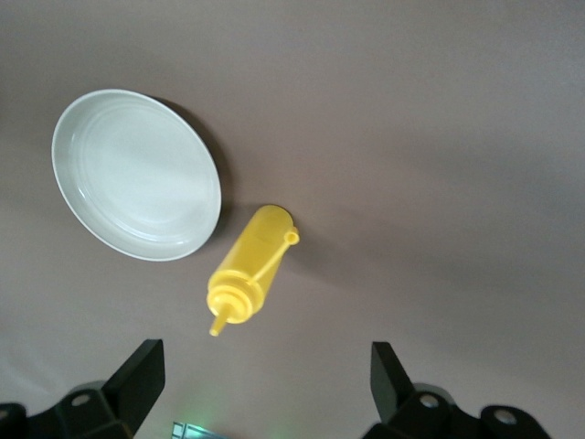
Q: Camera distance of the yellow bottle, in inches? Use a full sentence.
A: In camera coordinates, the yellow bottle has a depth of 11.2 inches.
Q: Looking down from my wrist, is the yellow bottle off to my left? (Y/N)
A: Y.
